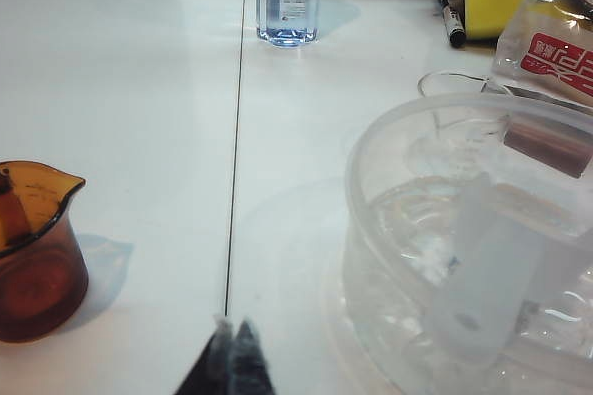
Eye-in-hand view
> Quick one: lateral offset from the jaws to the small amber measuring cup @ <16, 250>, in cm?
Left: 8.9cm
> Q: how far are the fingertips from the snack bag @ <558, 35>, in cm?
34.2cm
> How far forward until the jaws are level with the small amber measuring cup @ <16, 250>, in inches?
2.4in
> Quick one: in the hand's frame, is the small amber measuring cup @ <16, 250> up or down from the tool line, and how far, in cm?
Down: 3.7cm
